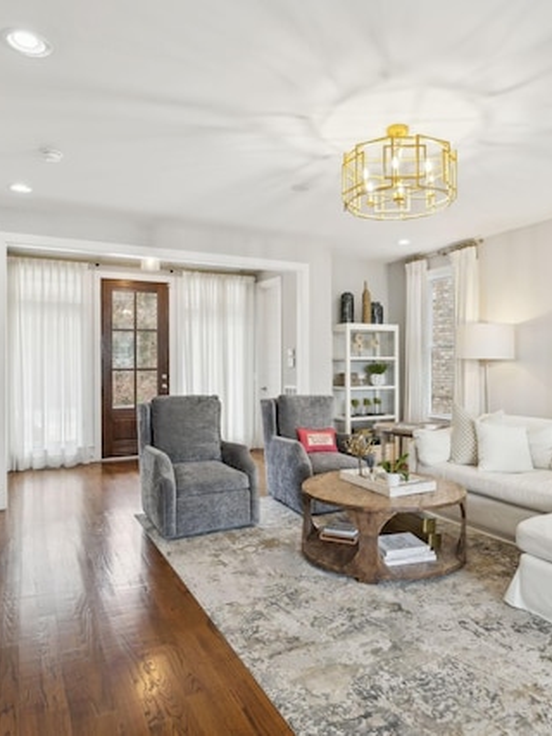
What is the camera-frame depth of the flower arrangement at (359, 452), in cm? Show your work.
Edges: (358, 431), (362, 474)
Real size across the line of sight ≈ 29.5 cm
Size in the image = √((362 - 358)² + (474 - 431)²) = 43 px
Focal length ≈ 540 px
Distance = focal length × real size / size in the image = 540 × 29.5 / 43 = 370.5 cm
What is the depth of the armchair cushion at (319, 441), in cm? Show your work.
Edges: (297, 439), (336, 439)
Real size across the line of sight ≈ 34.2 cm
Size in the image = 336 - 297 = 39 px
Distance = focal length × real size / size in the image = 540 × 34.2 / 39 = 473.5 cm
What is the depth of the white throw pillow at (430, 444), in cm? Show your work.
Edges: (431, 427), (431, 466)
Real size across the line of sight ≈ 30.6 cm
Size in the image = 466 - 427 = 39 px
Distance = focal length × real size / size in the image = 540 × 30.6 / 39 = 423.7 cm
